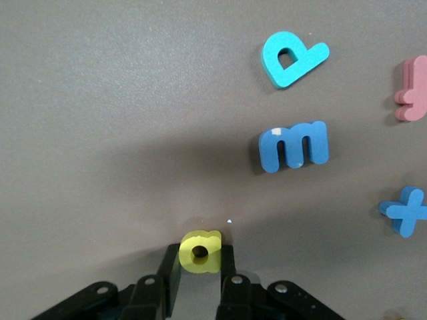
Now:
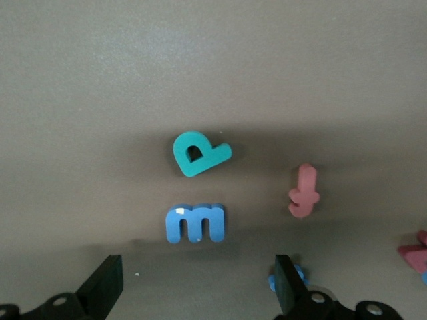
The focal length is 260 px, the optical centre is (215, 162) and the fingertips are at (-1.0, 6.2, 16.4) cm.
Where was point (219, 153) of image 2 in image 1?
[315, 52]
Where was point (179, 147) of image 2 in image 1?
[270, 51]
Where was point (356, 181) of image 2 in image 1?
out of view
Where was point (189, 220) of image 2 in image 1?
[287, 141]
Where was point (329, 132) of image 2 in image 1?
out of view
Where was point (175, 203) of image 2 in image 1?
[267, 127]
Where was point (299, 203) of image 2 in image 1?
[413, 102]
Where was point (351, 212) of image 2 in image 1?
out of view
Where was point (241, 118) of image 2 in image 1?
[333, 11]
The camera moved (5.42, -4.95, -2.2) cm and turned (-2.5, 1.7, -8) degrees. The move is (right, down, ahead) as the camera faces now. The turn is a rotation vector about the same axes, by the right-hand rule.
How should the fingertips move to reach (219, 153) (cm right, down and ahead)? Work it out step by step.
In image 1: (315, 52)
Lens distortion: small
With the camera's turn undone = (315, 52) rotated by (2.5, -1.7, 8) degrees = (323, 54)
Parallax in x = 323 − 219 = 104 px
Pixels from centre = 323 − 215 = 108 px
Depth = (focal length × move right − pixels from centre × move ahead) / parallax = (260 × 5.42 − 108 × (-2.2)) / 104 = (1409.2 − (-237.6)) / 104 = 1646.8 / 104 = 15.8 cm
Right of the camera = (x − centre x) × depth / focal length = (219 − 215) × 15.8 / 260 = 0.2 cm
Down from the camera = (y − centre y) × depth / focal length = (153 − 162) × 15.8 / 260 = -0.5 cm
Offset = (right, down, depth) − fingertips = (0.2, -0.5, 15.8) − (-1.0, 6.2, 16.4) = (1.2, -6.7, -0.6) cm
Would closing now pinch that exact spot? no
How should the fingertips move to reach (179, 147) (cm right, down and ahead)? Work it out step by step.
In image 1: (270, 51)
Lens distortion: small
With the camera's turn undone = (270, 51) rotated by (2.5, -1.7, 8) degrees = (279, 47)
Parallax in x = 279 − 179 = 100 px
Pixels from centre = 279 − 215 = 64 px
Depth = (focal length × move right − pixels from centre × move ahead) / parallax = (260 × 5.42 − 64 × (-2.2)) / 100 = (1409.2 − (-140.8)) / 100 = 1550 / 100 = 15.5 cm
Right of the camera = (x − centre x) × depth / focal length = (179 − 215) × 15.5 / 260 = -2.1 cm
Down from the camera = (y − centre y) × depth / focal length = (147 − 162) × 15.5 / 260 = -0.9 cm
Offset = (right, down, depth) − fingertips = (-2.1, -0.9, 15.5) − (-1.0, 6.2, 16.4) = (-1.1, -7.1, -0.9) cm
Would closing now pinch that exact spot? no
